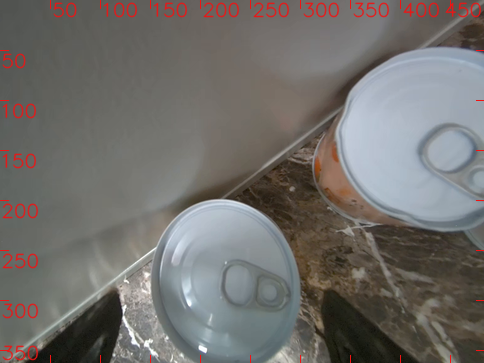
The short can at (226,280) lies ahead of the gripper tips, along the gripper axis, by 0.011 m.
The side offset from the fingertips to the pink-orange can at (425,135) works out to 0.091 m to the right.
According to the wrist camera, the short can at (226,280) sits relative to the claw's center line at 0.001 m up.
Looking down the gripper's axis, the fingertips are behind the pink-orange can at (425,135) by 0.027 m.
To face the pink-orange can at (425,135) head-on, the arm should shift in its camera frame up.
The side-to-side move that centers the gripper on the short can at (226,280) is 0.004 m to the right.
